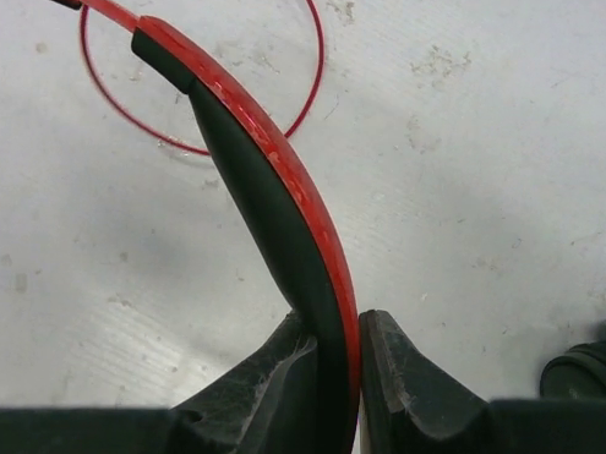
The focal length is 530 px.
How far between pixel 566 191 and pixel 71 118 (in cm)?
30.8

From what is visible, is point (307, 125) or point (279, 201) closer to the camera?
point (279, 201)

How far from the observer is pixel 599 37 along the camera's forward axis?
1.067 ft

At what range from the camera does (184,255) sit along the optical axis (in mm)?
328

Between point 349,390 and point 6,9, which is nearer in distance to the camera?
point 349,390

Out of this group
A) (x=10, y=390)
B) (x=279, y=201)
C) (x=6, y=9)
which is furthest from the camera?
(x=6, y=9)

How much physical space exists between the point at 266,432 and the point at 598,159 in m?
0.32

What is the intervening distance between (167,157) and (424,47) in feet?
0.57

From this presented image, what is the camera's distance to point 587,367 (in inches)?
10.16

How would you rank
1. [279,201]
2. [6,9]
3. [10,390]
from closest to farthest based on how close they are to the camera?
1. [279,201]
2. [10,390]
3. [6,9]

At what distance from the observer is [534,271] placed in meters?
0.31

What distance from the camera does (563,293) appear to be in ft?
1.02

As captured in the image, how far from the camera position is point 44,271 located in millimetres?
332

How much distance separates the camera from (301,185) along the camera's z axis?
11.7 centimetres

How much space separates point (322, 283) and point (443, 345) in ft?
0.73

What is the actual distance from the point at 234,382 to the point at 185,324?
0.24m

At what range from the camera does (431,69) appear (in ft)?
1.08

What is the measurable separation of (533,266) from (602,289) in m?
0.05

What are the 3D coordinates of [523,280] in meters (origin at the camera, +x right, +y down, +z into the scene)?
(0.135, 0.033, 0.313)

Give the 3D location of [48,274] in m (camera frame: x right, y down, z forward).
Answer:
(-0.152, 0.029, 0.331)

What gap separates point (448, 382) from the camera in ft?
0.29

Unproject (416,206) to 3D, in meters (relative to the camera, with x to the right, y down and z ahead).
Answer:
(0.070, -0.013, 0.322)

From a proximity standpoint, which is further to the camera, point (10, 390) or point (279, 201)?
point (10, 390)
